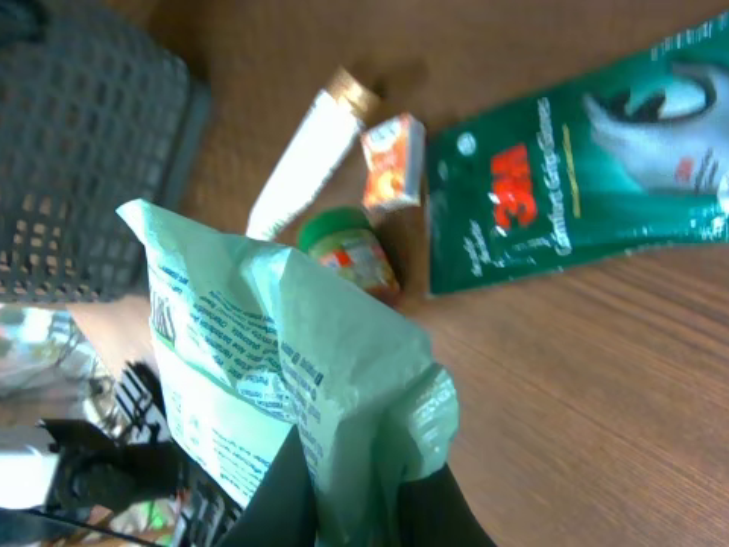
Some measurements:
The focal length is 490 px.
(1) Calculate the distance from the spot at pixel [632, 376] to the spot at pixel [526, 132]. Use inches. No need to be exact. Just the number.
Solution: 7
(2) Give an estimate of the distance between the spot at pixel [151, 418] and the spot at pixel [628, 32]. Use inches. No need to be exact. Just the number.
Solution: 24
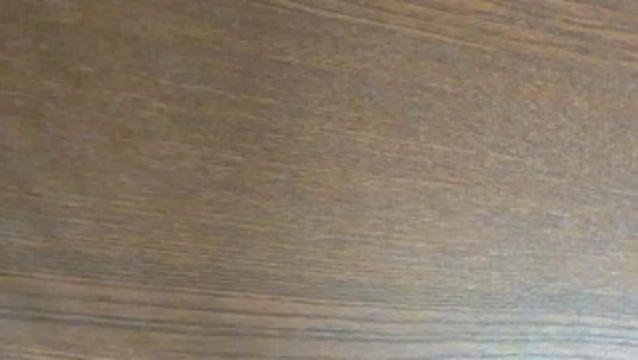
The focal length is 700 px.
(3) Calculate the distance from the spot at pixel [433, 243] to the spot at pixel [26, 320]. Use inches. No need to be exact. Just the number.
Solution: 8
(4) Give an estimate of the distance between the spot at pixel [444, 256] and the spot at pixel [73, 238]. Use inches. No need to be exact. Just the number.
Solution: 7
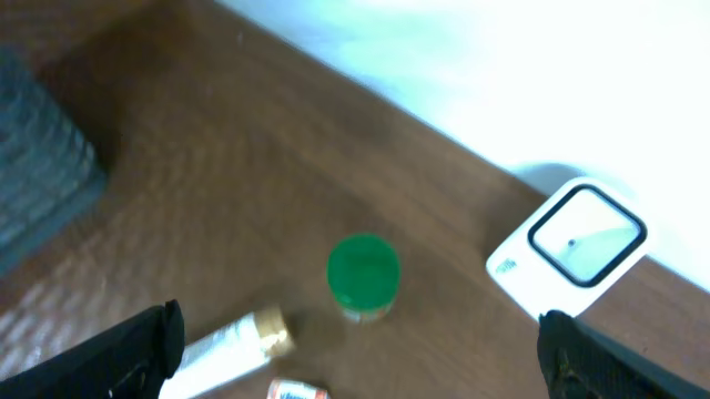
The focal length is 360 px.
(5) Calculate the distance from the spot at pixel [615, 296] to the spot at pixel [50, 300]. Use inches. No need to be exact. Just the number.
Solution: 24
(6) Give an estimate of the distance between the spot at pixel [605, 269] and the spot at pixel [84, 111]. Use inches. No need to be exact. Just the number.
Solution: 28
